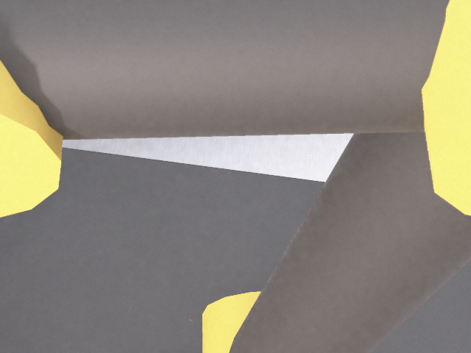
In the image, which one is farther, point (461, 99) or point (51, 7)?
point (51, 7)

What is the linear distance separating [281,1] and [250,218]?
0.614 m

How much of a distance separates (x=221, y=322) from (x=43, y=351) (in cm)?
21.6

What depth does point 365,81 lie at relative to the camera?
28.8 cm

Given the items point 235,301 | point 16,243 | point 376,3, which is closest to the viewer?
point 376,3

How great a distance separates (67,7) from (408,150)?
0.463 feet

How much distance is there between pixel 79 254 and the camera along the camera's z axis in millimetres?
876

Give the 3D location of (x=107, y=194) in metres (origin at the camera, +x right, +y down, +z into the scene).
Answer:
(-0.132, 0.019, 0.907)

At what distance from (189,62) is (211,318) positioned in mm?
446

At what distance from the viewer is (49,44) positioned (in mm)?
309

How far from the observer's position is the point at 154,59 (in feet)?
0.990

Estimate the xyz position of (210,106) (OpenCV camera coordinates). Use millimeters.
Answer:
(-9, -25, 309)

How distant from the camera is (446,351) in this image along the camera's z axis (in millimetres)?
827

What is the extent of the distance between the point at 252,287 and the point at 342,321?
0.384m

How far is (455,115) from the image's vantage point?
0.857 feet

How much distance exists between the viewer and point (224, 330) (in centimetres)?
69.9

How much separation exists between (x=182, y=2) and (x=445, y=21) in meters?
0.087

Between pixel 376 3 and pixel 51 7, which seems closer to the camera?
pixel 376 3

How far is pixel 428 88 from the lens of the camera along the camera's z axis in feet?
0.924

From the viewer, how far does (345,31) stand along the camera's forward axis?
0.282 m

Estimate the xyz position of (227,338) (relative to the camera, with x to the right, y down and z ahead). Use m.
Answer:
(-0.006, 0.129, 0.694)

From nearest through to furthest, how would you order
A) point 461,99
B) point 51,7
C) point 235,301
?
point 461,99 < point 51,7 < point 235,301

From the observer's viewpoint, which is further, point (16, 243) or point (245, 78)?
point (16, 243)
